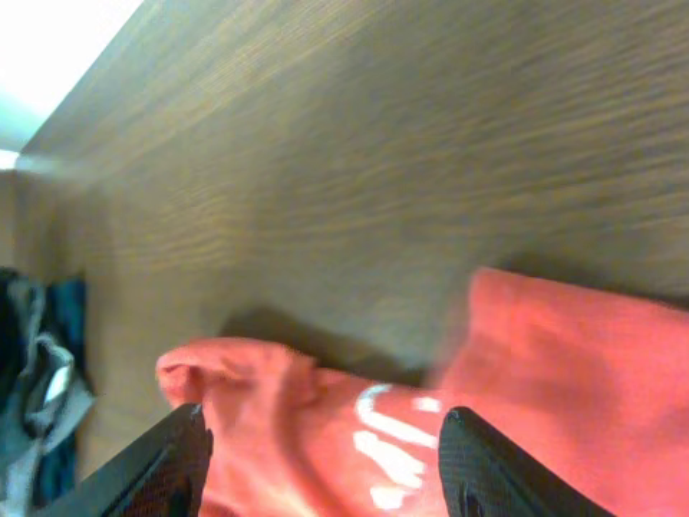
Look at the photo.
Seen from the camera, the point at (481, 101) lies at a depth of 17.4 centimetres.
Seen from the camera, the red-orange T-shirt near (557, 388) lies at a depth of 13.4 centimetres.
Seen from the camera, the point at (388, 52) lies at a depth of 20.7 centimetres.
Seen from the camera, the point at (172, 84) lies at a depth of 36.9 centimetres.
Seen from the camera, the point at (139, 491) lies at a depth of 6.1 centimetres.
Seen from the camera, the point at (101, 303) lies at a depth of 48.2 centimetres.
